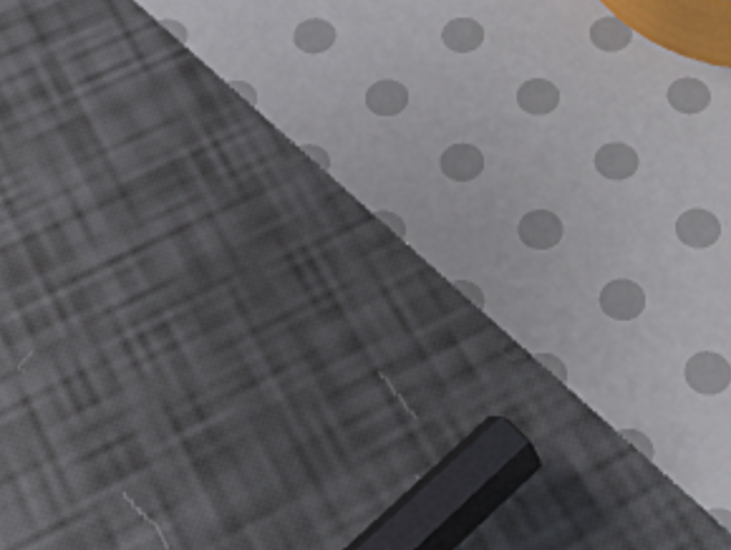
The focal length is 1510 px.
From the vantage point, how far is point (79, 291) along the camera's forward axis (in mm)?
203

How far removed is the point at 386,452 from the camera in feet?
0.62

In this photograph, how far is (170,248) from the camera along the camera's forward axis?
0.20 metres

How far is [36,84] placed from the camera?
0.718 feet

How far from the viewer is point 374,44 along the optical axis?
21.7 cm

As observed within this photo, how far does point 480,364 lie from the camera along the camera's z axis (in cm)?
19.3

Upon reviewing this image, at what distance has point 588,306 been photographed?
195 mm

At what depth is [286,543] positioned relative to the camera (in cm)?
18.5

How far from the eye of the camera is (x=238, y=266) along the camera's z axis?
20.3cm
